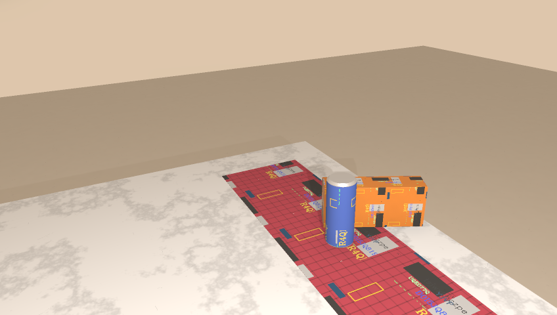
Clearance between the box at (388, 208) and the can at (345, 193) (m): 0.018
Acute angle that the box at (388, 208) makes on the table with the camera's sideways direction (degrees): 1
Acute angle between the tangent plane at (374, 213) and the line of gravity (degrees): 0
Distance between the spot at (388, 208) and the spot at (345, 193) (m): 0.141
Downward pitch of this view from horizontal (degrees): 24
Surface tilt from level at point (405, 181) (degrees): 0
